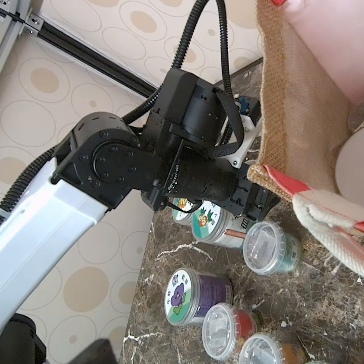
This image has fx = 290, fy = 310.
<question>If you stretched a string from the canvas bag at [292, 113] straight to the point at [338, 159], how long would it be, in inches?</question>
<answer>My estimate is 4.2 in.</answer>
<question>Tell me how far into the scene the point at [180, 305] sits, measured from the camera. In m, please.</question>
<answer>The camera is 0.461 m from the point at [180, 305].</answer>
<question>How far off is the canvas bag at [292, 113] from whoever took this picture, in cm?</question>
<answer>Looks like 20.9 cm.</answer>
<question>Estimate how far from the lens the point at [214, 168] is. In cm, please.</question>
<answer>33.9 cm, roughly.</answer>
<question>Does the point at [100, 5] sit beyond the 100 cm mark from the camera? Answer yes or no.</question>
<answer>no</answer>
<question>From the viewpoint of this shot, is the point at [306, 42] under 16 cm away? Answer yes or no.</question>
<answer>no</answer>
